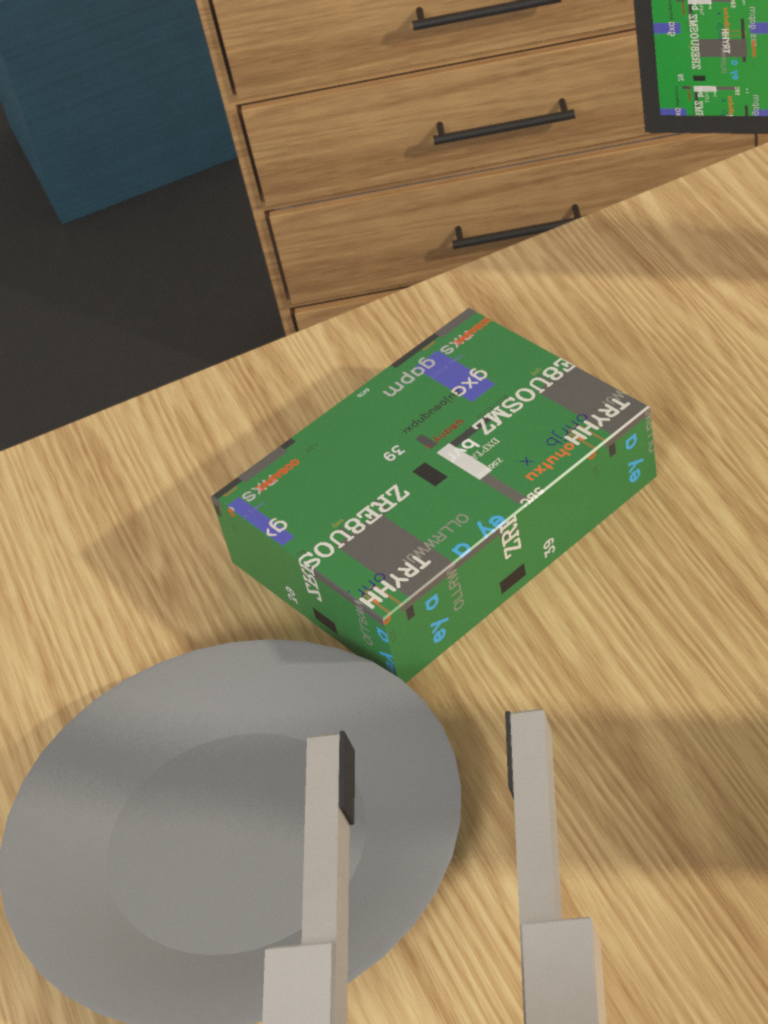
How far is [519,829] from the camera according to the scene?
1.931ft

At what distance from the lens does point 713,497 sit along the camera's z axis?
37.54 inches

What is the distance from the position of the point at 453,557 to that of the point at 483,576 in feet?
0.085

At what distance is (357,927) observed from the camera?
0.798m

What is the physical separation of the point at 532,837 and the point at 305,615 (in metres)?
0.368

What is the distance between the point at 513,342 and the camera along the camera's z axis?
0.986m

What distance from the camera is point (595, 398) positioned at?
0.946 metres

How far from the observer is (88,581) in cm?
98.7

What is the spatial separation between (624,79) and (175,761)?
57.50 inches

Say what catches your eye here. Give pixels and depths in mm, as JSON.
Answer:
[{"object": "plate", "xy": [212, 828], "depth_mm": 857}]

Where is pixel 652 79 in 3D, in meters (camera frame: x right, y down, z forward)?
(0.136, -0.219, 0.972)

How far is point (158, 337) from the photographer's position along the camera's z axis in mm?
2615

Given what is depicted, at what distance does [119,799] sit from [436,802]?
0.151m

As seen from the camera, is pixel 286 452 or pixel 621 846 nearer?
pixel 621 846

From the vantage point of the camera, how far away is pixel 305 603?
0.931m

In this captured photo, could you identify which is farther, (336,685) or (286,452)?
(286,452)

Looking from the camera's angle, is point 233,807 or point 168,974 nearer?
point 168,974

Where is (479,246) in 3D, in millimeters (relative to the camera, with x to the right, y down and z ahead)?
(115, -320, 2313)
